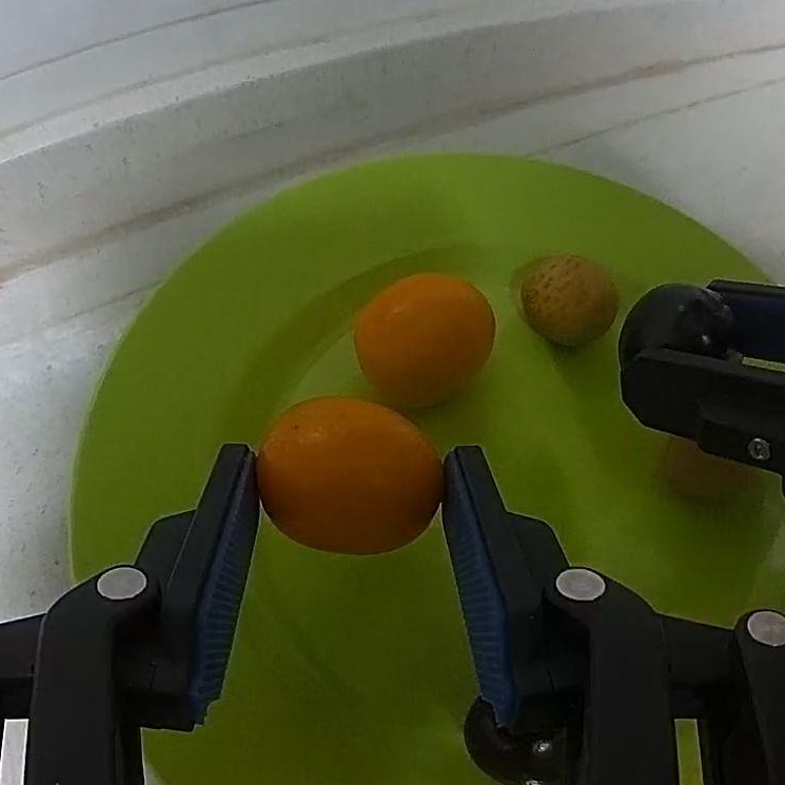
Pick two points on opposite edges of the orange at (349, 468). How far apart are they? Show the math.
True size ≈ 2.7 cm
Edges: (342, 552), (356, 400)
Apparent size = √((356 - 342)² + (552 - 400)²) = 153 px
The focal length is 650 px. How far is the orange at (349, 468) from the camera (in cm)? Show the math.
Depth = focal length · true size / apparent size = 650 · 2.7 / 153 = 11.5 cm
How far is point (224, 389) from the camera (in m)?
0.162
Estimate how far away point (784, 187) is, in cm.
25.0
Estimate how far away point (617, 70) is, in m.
0.282
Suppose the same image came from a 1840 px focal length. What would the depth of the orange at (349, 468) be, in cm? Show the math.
Depth = focal length · true size / apparent size = 1840 · 2.7 / 153 = 32.5 cm
